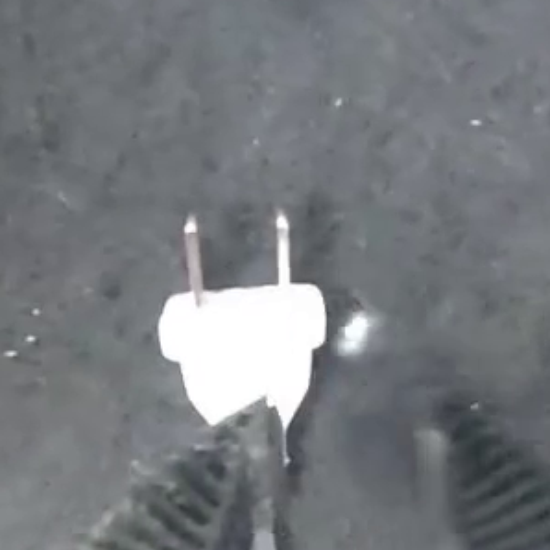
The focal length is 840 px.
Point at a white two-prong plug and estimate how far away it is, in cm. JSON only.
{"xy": [242, 344], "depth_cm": 12.3}
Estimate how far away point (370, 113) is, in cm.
12.0
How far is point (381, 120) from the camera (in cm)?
12.1
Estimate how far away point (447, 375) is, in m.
0.13
